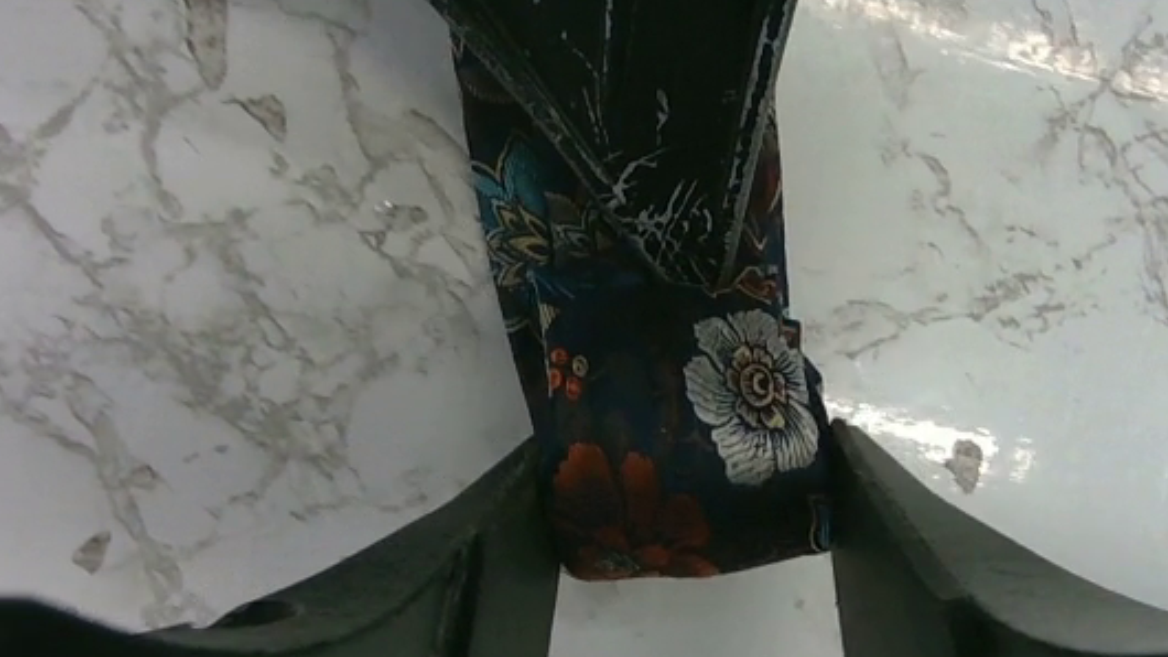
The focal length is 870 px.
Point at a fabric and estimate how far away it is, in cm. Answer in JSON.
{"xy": [675, 404], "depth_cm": 12.5}
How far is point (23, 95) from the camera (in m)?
0.15
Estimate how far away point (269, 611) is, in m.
0.07
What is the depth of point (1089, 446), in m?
0.18
